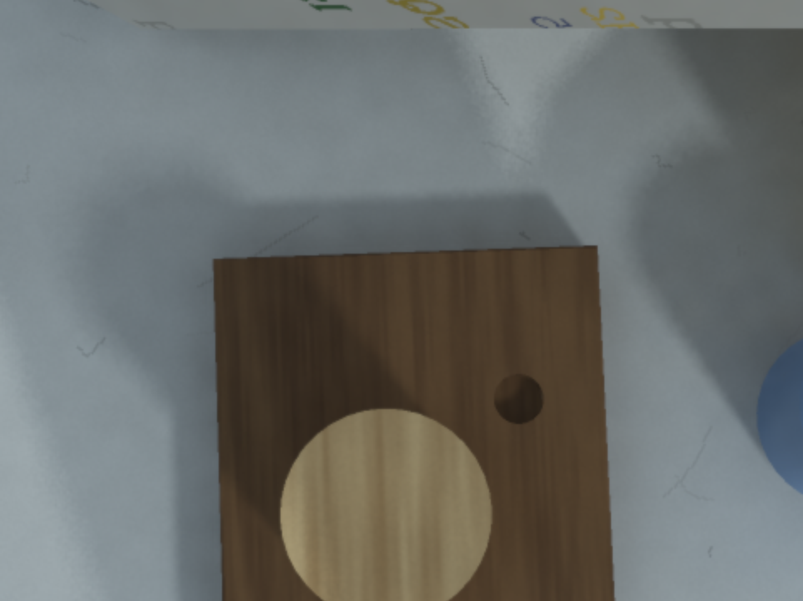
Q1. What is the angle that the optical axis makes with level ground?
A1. Approximately 82°.

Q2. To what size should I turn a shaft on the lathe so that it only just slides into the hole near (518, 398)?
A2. Approximately 0.4in.

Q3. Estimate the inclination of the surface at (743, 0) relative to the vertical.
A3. Approximately 0°.

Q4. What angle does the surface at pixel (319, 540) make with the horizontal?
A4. Approximately 0°.

